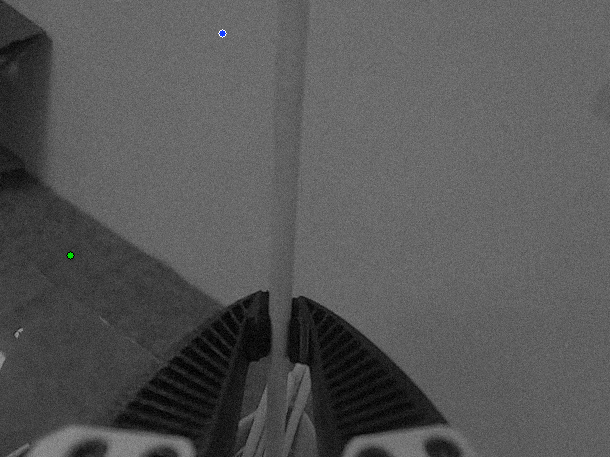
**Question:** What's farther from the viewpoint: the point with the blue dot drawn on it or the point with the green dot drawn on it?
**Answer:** Probably the point with the green dot drawn on it.

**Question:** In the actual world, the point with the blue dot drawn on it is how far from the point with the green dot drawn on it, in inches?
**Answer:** roughly 12.2 in

